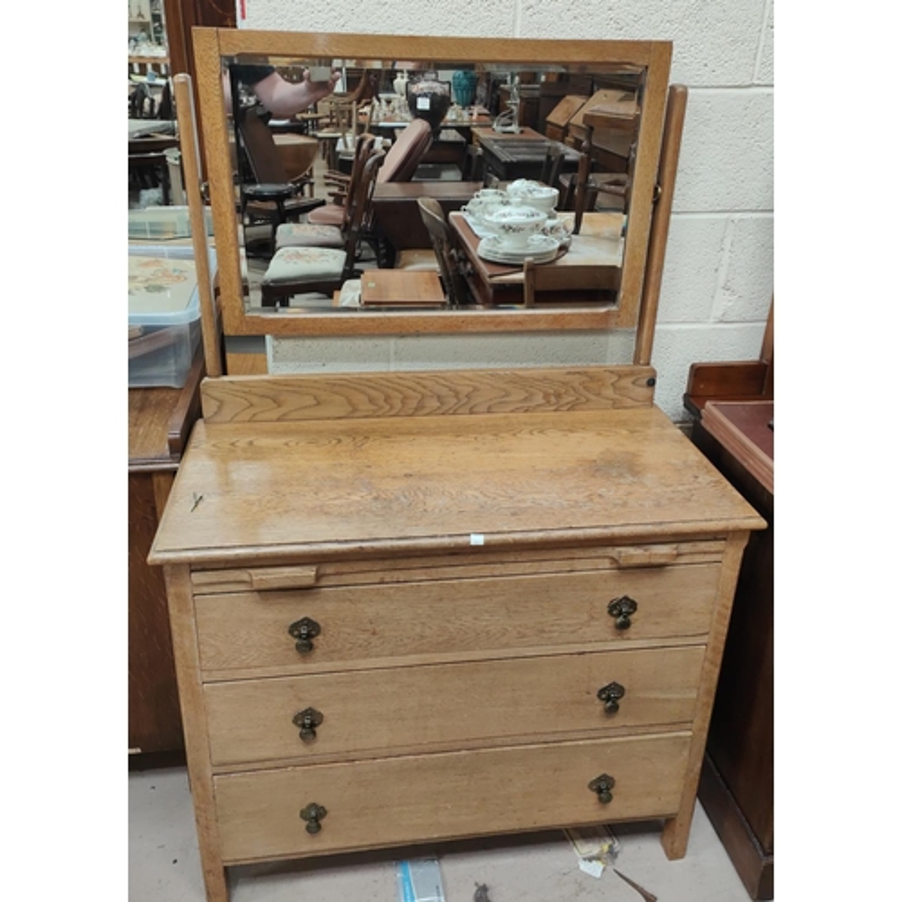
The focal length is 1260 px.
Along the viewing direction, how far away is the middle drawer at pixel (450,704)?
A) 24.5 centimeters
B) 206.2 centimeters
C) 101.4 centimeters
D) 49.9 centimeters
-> B
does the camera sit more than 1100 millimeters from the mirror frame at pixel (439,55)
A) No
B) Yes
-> B
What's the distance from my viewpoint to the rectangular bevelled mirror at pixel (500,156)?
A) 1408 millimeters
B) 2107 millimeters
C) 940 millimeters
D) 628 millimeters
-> B
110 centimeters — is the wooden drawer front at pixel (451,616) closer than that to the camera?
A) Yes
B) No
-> B
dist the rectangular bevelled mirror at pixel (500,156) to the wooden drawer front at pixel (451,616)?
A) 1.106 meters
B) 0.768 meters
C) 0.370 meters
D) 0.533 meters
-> B
